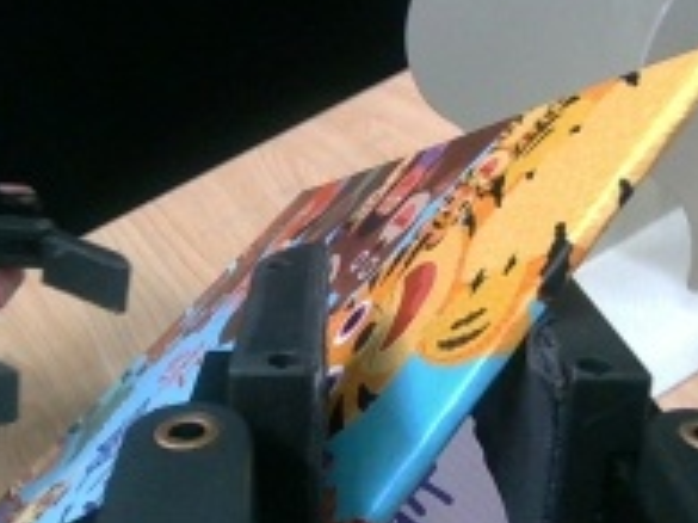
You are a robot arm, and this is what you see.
Pick the farther one: the spot at pixel column 667, row 263 or the spot at pixel column 212, row 152.
A) the spot at pixel column 212, row 152
B) the spot at pixel column 667, row 263
-> A
Pick the farther one: the spot at pixel column 359, row 51 or the spot at pixel column 255, row 162.
A) the spot at pixel column 255, row 162
B) the spot at pixel column 359, row 51
-> B
Pick the farther one: the spot at pixel column 663, row 259 or the spot at pixel column 187, row 130.
A) the spot at pixel column 663, row 259
B) the spot at pixel column 187, row 130
-> B
How far into the scene is the spot at pixel column 34, row 141, counting from the camera?
A) 3.870 m
B) 1.878 m
C) 7.973 m
D) 0.912 m
-> D
The spot at pixel column 187, row 130 is how far from the spot at pixel column 34, row 141?
A) 0.198 m
B) 0.091 m
-> A
What's the straight distance from the spot at pixel column 667, row 263 over to the spot at pixel column 212, row 152?
A) 1.162 m
B) 0.777 m
-> B
Find the real distance, not the image one, between the spot at pixel column 359, row 51 and the spot at pixel column 255, row 162.
A) 0.163 m
B) 0.325 m
C) 0.649 m
-> C
